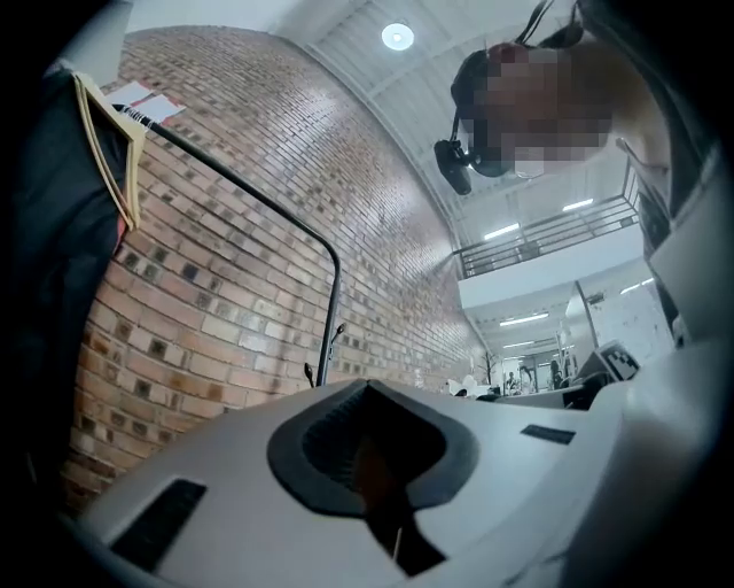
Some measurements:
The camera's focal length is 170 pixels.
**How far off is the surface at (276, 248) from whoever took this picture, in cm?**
The surface at (276, 248) sits about 64.2 cm away.

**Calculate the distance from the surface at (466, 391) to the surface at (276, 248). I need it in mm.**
About 1020 mm.

